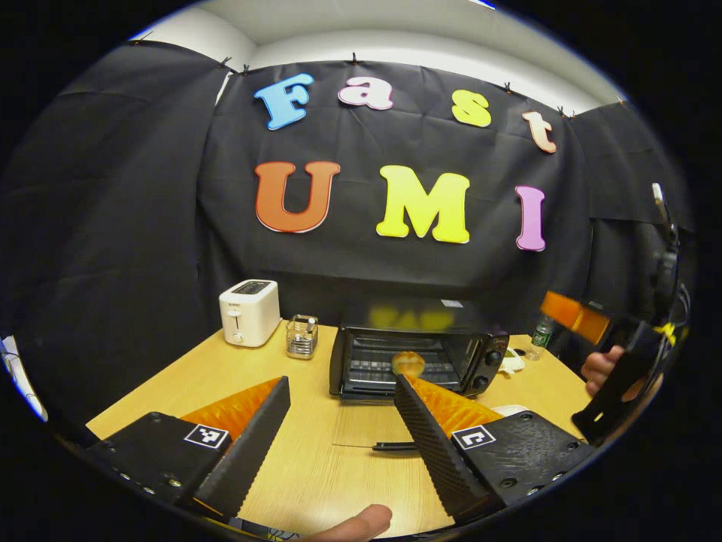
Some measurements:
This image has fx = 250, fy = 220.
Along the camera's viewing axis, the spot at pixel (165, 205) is 56.2 centimeters out.
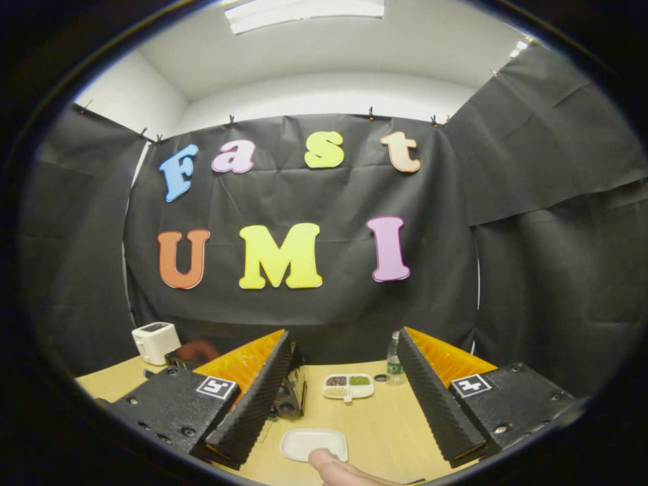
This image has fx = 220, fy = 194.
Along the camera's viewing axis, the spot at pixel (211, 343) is 78.8 centimeters out.
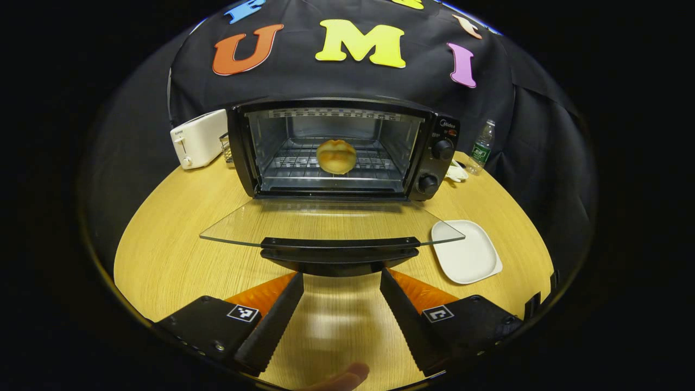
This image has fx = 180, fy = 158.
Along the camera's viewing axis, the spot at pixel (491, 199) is 34.0 centimeters out.
